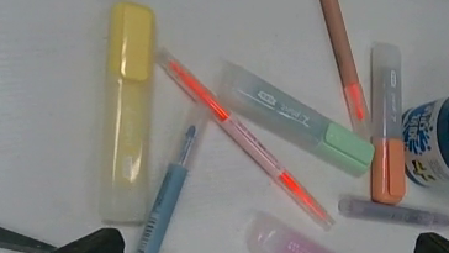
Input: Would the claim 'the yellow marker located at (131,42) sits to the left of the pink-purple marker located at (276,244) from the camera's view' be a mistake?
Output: no
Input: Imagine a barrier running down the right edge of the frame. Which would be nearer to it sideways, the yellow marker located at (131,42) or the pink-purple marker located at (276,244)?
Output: the pink-purple marker
